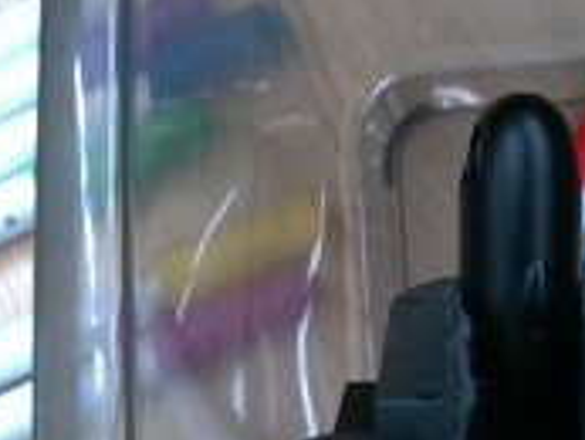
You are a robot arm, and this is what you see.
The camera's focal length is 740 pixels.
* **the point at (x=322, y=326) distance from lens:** 20.7 cm.
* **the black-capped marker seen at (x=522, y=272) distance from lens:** 9.1 cm.
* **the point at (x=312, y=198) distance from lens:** 21.9 cm.
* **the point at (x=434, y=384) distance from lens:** 7.5 cm.
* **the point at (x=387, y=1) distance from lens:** 23.3 cm.
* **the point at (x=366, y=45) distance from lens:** 23.0 cm.
